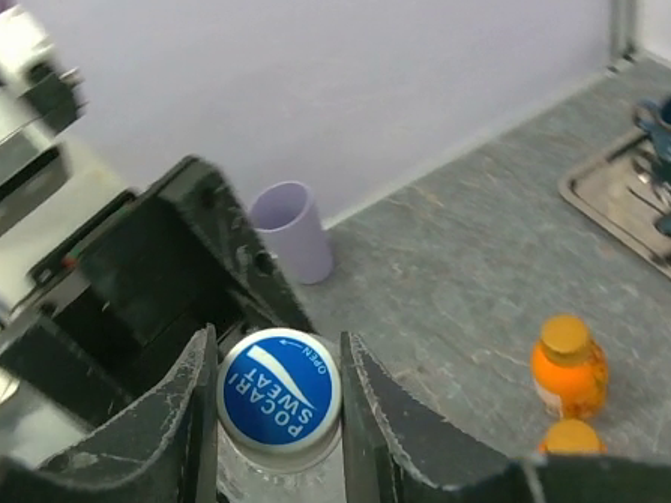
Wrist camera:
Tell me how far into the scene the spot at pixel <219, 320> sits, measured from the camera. 250 mm
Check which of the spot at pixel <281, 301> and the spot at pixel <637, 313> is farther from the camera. the spot at pixel <637, 313>
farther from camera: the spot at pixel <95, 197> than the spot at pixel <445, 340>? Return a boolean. false
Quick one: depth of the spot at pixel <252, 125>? 803 mm
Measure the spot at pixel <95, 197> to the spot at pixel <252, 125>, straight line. 616 mm
